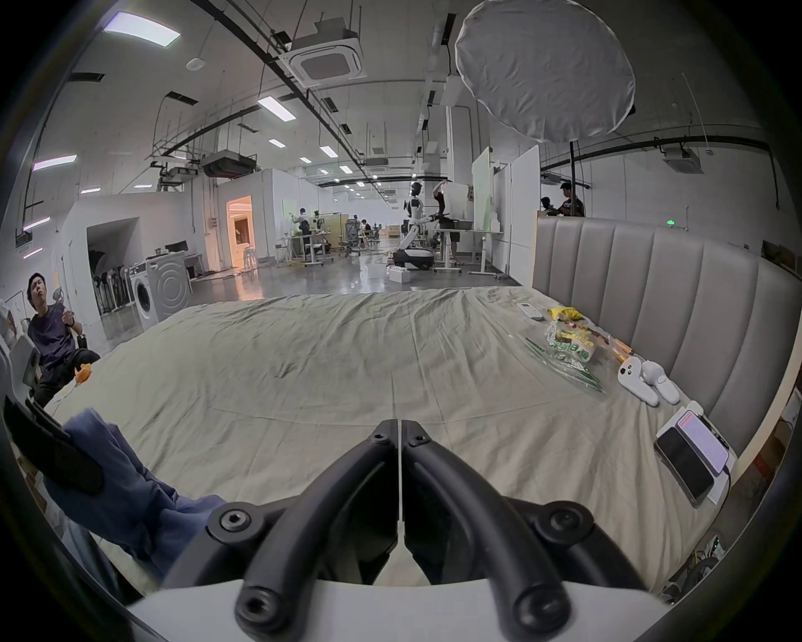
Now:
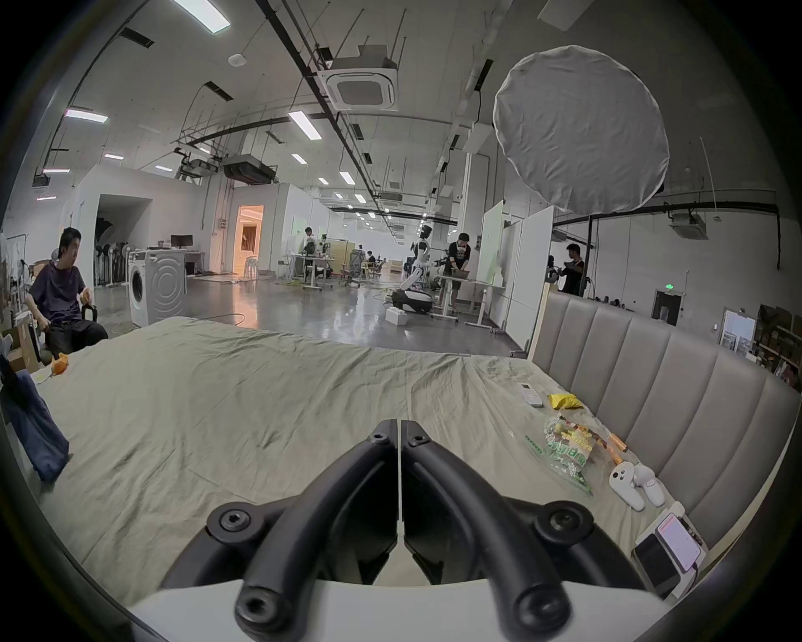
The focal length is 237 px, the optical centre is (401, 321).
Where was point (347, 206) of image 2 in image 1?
[334, 180]
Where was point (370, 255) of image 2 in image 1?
[365, 223]
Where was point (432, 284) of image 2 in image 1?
[432, 242]
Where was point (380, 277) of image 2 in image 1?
[379, 243]
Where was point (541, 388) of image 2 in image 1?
[541, 306]
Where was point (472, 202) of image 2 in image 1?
[458, 154]
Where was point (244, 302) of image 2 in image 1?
[250, 291]
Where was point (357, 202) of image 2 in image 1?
[343, 174]
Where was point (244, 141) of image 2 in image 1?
[218, 138]
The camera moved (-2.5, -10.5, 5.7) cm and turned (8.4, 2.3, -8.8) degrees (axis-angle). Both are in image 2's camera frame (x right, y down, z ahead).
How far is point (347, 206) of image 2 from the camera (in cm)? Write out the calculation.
Match in image 1: (334, 180)
Lens distortion: too large to triangulate
Depth by eye ≈ 687.8 cm
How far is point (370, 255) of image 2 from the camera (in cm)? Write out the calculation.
Match in image 1: (365, 223)
Lens distortion: small
Without the rotation = (365, 223) rotated by (-8.4, -2.3, 8.8) degrees = (369, 256)
Parallax in x = 369 − 370 = -1 px, too small to triangulate
Depth by eye ≈ 664.7 cm
